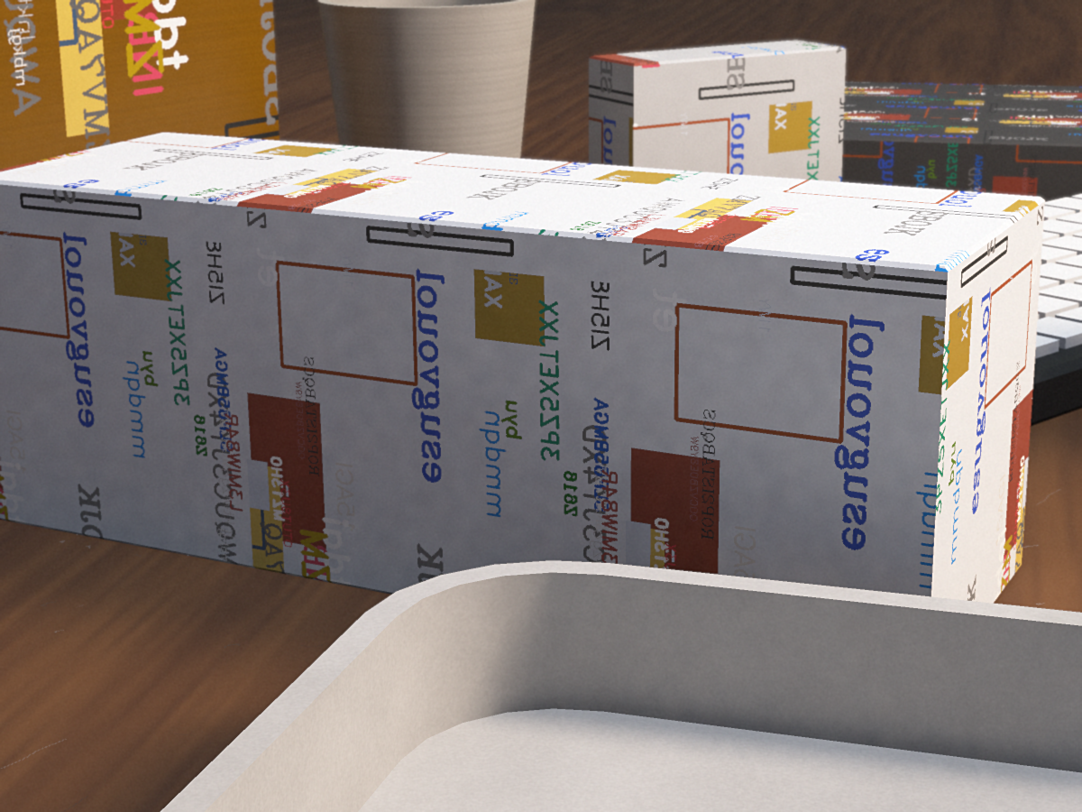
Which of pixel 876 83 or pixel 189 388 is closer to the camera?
pixel 189 388

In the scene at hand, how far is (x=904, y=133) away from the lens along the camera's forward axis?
2.589 ft

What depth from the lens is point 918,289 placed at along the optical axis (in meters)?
0.316

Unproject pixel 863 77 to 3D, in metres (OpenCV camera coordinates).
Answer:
(0.192, -0.196, 1.153)

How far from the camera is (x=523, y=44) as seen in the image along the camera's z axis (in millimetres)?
593

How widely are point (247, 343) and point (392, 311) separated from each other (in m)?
0.035

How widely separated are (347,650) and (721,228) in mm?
107

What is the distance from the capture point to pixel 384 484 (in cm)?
37.5

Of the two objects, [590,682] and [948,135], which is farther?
[948,135]

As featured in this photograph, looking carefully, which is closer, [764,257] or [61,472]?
[764,257]

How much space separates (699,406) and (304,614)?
90 millimetres

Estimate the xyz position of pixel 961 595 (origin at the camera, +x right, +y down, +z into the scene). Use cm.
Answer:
(7.6, 3.4, 34.9)

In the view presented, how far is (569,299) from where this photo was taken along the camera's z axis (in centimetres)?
34.6

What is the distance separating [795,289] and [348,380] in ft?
0.309

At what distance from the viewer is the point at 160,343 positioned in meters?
0.392

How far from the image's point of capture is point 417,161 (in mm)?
417

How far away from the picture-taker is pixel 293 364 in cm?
37.8
